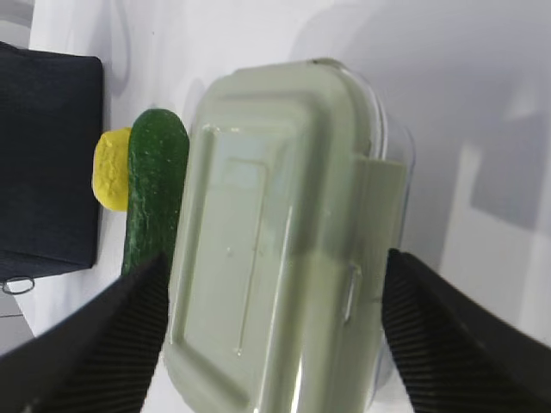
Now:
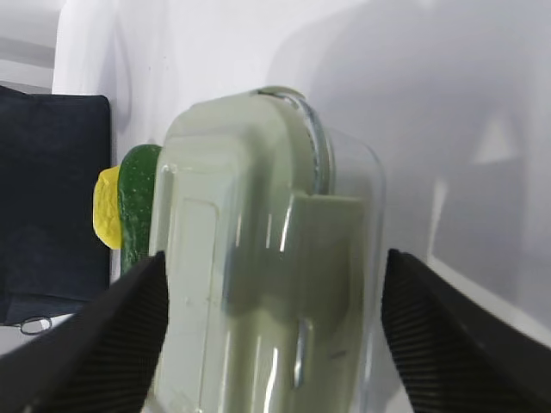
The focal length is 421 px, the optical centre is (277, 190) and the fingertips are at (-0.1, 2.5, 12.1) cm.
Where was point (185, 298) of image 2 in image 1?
[227, 248]
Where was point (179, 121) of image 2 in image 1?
[219, 85]
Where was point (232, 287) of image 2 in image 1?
[284, 238]
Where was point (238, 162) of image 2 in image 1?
[297, 125]
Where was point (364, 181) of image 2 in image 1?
[399, 151]
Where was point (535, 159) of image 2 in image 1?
out of view
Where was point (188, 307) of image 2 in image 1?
[230, 257]
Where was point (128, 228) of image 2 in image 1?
[138, 189]
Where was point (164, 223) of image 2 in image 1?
[202, 180]
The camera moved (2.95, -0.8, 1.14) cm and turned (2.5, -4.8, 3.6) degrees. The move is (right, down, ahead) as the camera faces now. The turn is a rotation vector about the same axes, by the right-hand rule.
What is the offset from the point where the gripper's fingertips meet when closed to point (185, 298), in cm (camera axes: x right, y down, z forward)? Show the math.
Match in image 1: (227, 248)
Lens distortion: small
With the camera's turn undone = (227, 248) rotated by (-2.5, 4.8, -3.6) degrees = (267, 268)
Parallax in x = 267 - 185 = 82 px
Pixels from centre = 267 - 277 = -10 px
Depth = (focal length · move right - pixels from centre · move ahead) / parallax = (421 · 2.95 - (-10) · 1.14) / 82 = (1241.95 - (-11.4)) / 82 = 1253.35 / 82 = 15.3 cm
Right of the camera = (x - centre x) · depth / focal length = (185 - 277) · 15.3 / 421 = -3.3 cm
Down from the camera = (y - centre y) · depth / focal length = (298 - 190) · 15.3 / 421 = 3.9 cm
From the fingertips = (right, down, depth) - fingertips = (-3.3, 3.9, 15.3) - (-0.1, 2.5, 12.1) = (-3.2, 1.4, 3.2) cm
Would closing now pinch that exact spot? no
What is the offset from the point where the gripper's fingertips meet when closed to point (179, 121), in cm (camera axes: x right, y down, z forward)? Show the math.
Match in image 1: (219, 85)
Lens distortion: small
With the camera's turn undone = (219, 85) rotated by (-2.5, 4.8, -3.6) degrees = (249, 108)
Parallax in x = 249 - 179 = 70 px
Pixels from centre = 249 - 277 = -28 px
Depth = (focal length · move right - pixels from centre · move ahead) / parallax = (421 · 2.95 - (-28) · 1.14) / 70 = (1241.95 - (-31.92)) / 70 = 1273.87 / 70 = 18.2 cm
Right of the camera = (x - centre x) · depth / focal length = (179 - 277) · 18.2 / 421 = -4.2 cm
Down from the camera = (y - centre y) · depth / focal length = (121 - 190) · 18.2 / 421 = -3.0 cm
From the fingertips = (right, down, depth) - fingertips = (-4.2, -3.0, 18.2) - (-0.1, 2.5, 12.1) = (-4.1, -5.5, 6.1) cm
Would closing now pinch that exact spot? no
